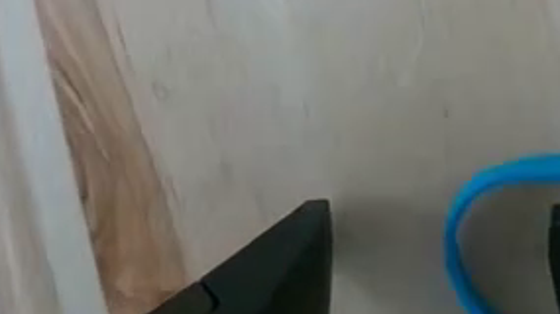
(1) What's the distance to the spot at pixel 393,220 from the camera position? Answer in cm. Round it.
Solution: 11 cm
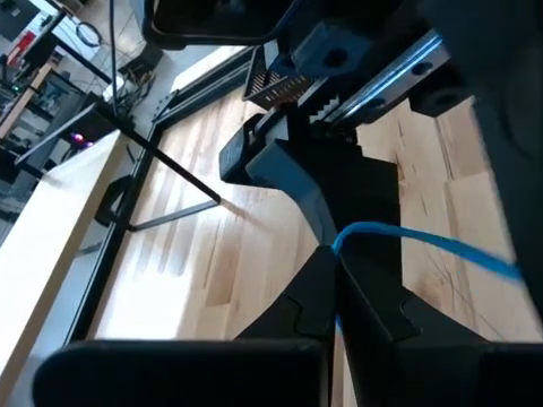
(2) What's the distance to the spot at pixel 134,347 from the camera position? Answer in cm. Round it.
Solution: 4 cm
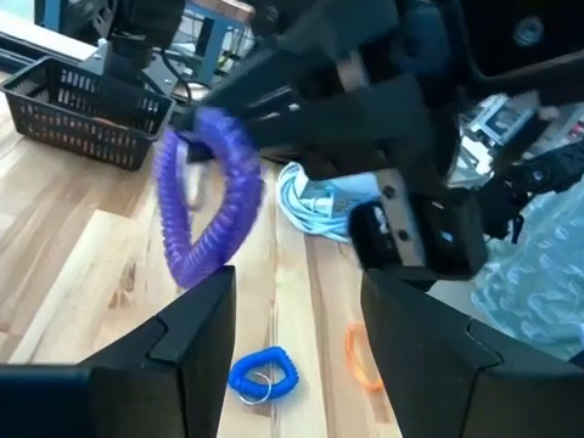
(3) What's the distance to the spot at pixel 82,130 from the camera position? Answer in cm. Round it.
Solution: 39 cm
